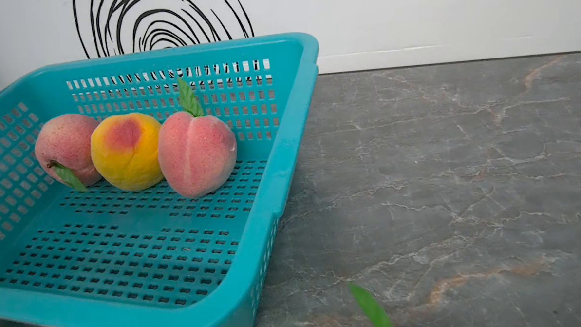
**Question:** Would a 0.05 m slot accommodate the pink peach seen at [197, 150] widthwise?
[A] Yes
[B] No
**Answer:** [B]

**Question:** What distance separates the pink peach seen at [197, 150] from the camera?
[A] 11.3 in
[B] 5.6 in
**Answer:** [A]

